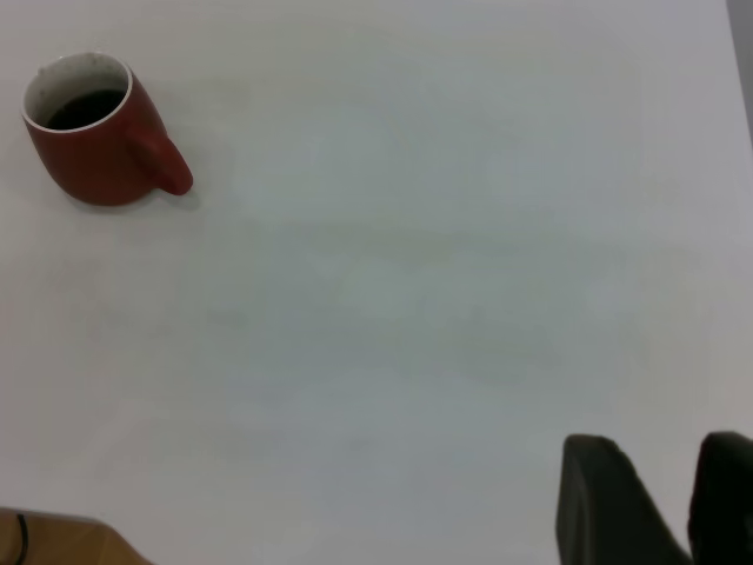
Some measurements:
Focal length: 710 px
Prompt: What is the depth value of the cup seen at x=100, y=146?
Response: I'd estimate 51.6 centimeters.

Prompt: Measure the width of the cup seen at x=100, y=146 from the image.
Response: Approximately 9.4 centimeters.

